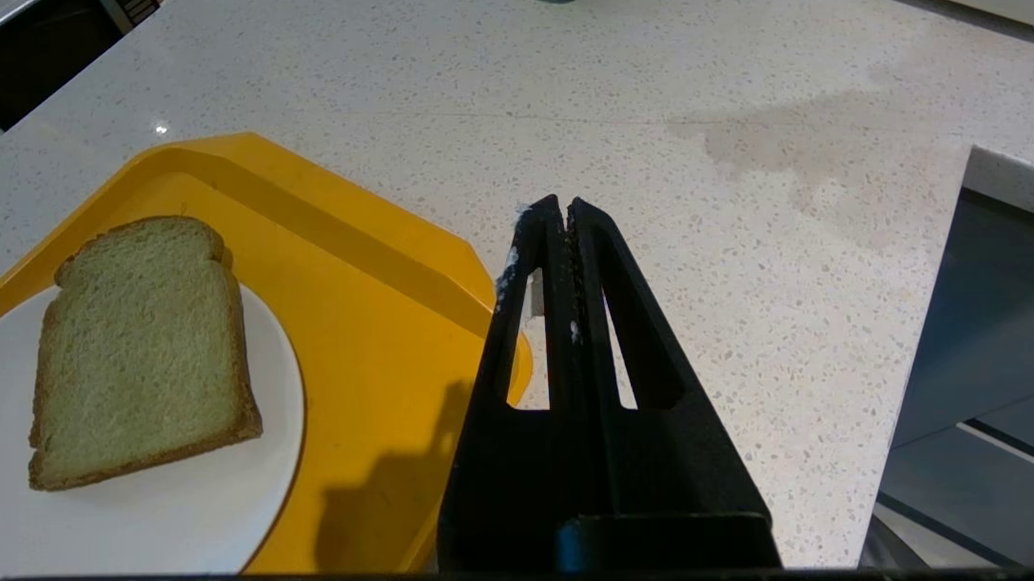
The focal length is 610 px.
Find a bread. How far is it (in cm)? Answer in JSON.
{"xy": [140, 348], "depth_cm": 32.8}
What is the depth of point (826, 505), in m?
0.310
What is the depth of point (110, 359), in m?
0.324
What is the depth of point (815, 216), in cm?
39.6
